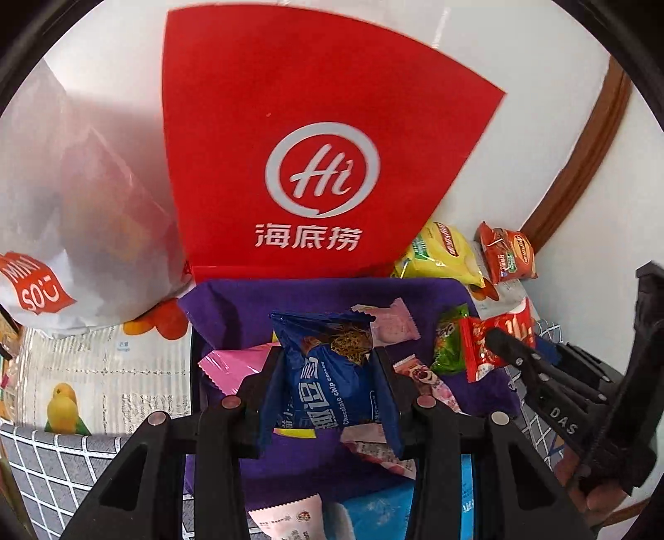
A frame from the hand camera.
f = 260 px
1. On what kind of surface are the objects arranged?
They are arranged on a surface covered with a grey and white checked cloth.
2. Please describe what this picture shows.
A black gripper is positioned over a blue packet among assorted snack packets on purple material, with a large red sheet bearing a white circular logo behind them and a white plastic bag to the left.
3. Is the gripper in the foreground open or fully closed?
Open
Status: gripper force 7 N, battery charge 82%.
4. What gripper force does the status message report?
7 N
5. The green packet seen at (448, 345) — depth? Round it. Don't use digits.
Twenty-five centimetres.
